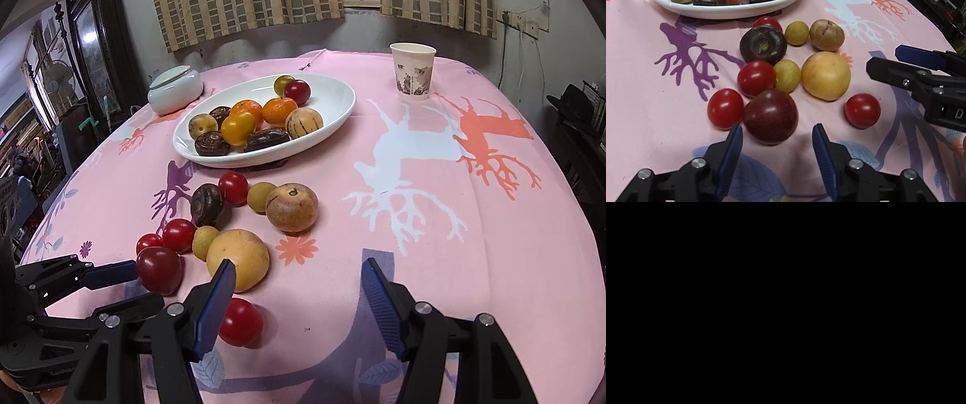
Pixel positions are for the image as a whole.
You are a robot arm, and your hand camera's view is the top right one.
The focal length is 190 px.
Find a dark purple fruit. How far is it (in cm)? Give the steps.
Pixel: (763, 44)
Edges: (740, 42), (787, 47)
Apparent size = √((787 − 740)² + (47 − 42)²) = 47 px
Actual size ≈ 4.4 cm
Distance = focal length × actual size ÷ apparent size = 190 × 4.4 ÷ 47 = 17.8 cm
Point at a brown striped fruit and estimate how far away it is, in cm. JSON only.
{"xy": [827, 35], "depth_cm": 18.8}
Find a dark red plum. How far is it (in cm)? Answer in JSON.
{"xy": [770, 116], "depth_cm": 11.9}
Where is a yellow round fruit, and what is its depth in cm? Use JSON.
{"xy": [826, 75], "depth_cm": 15.3}
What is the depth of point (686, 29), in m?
0.200
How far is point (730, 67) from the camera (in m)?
0.175
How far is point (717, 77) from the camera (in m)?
0.158
